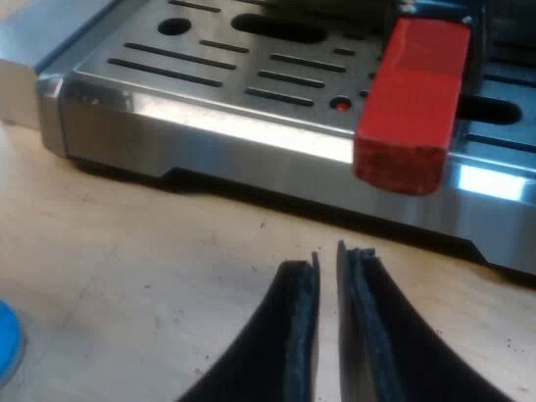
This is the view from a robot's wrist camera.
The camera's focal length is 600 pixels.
Moving the red-tipped handle over to the slotted metal tray seen at (225, 69) requires a horizontal shift in the frame to the left.
The answer for where the slotted metal tray seen at (225, 69) is vertically in the image relative to the coffee machine seen at (294, 162) is up.
direction to move the red-tipped handle to reach the coffee machine seen at (294, 162), left or right: left
Pushing the red-tipped handle to the coffee machine seen at (294, 162) moves it, in depth from the camera, farther
Camera depth of the red-tipped handle relative to the slotted metal tray seen at (225, 69): closer.
